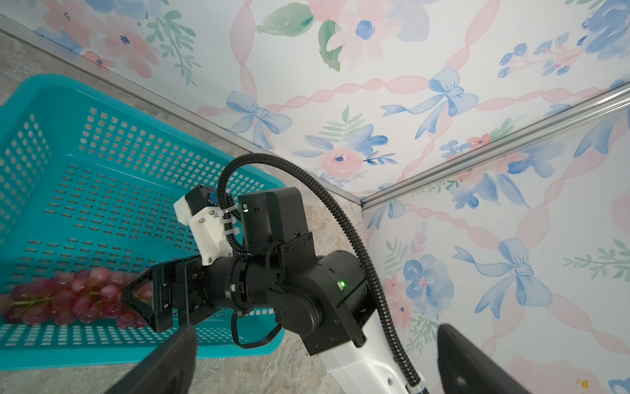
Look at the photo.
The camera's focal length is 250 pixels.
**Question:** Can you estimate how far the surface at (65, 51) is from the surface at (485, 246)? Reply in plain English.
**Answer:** Roughly 90.8 cm in a straight line.

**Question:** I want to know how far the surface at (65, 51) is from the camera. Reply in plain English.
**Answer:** Estimated at 38.6 cm.

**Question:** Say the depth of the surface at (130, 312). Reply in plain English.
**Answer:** I'd say 31.0 cm.

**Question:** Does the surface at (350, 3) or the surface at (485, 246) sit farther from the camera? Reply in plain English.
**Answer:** The surface at (485, 246), by depth.

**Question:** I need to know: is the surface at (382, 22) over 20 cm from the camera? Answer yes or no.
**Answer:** yes

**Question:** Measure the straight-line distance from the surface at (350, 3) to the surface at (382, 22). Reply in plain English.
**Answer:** roughly 6.2 cm

